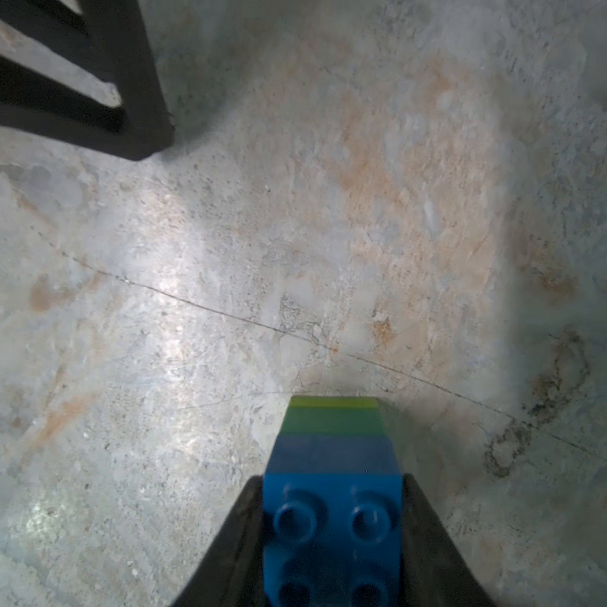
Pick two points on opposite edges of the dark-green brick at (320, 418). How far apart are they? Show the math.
Actual size ≈ 3.1 cm
Endpoints: (284, 418), (381, 419)
Size in pixels = √((381 - 284)² + (419 - 418)²) = 97 px
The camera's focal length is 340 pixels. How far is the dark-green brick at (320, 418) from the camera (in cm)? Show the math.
Distance from the camera = focal length × actual size / size in pixels = 340 × 3.1 / 97 = 10.9 cm
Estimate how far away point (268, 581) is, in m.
0.079
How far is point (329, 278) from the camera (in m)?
0.116
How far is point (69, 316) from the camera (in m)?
0.119
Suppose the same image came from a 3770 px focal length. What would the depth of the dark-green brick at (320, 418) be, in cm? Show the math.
Distance from the camera = focal length × actual size / size in pixels = 3770 × 3.1 / 97 = 120.5 cm
